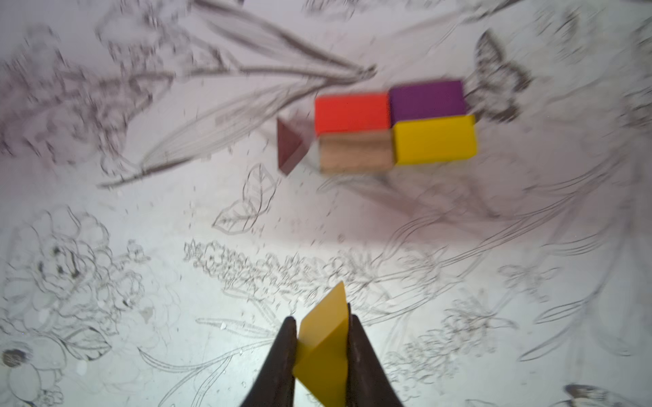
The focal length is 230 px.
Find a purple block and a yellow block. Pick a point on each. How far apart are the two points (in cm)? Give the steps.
Purple block: at (426, 99), depth: about 18.6 cm
Yellow block: at (440, 139), depth: about 18.2 cm
Difference across the image: about 3.2 cm
Depth difference = 18.6 - 18.2 = 0.4 cm
Total distance = sqrt(difference across the image^2 + depth difference^2) = sqrt(3.2^2 + 0.4^2) = 3.2 cm
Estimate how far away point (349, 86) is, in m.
0.208
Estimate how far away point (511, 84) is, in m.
0.198
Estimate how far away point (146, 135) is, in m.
0.217
